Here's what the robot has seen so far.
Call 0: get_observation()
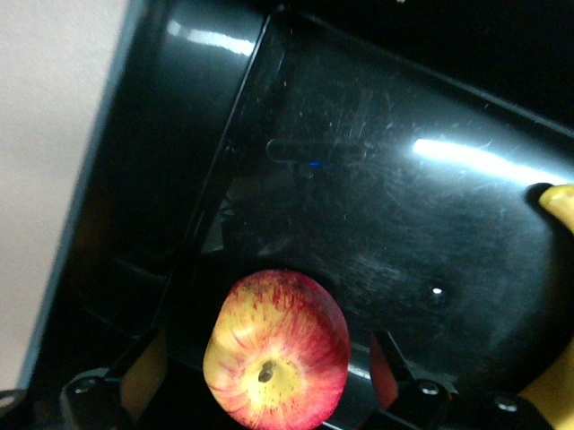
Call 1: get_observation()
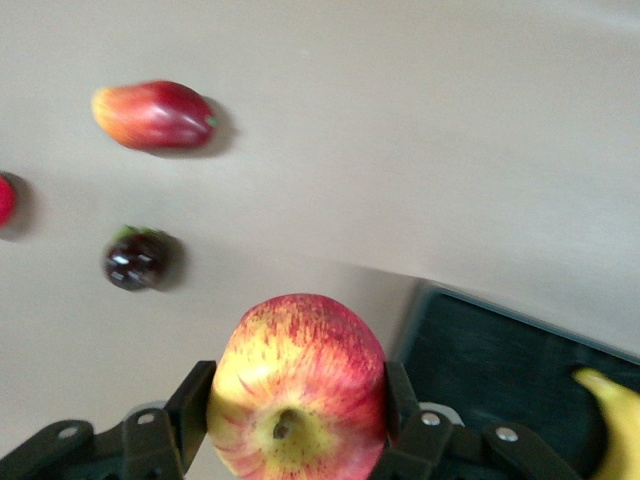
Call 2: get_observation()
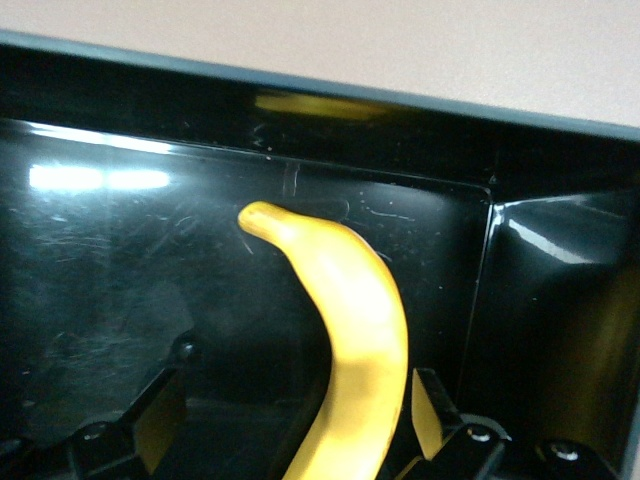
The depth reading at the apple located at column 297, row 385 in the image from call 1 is 13 cm.
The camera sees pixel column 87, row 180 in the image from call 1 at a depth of 42 cm.
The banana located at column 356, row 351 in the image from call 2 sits 17 cm from the camera.
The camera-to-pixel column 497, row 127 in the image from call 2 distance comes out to 12 cm.
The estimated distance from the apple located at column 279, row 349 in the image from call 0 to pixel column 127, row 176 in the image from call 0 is 9 cm.
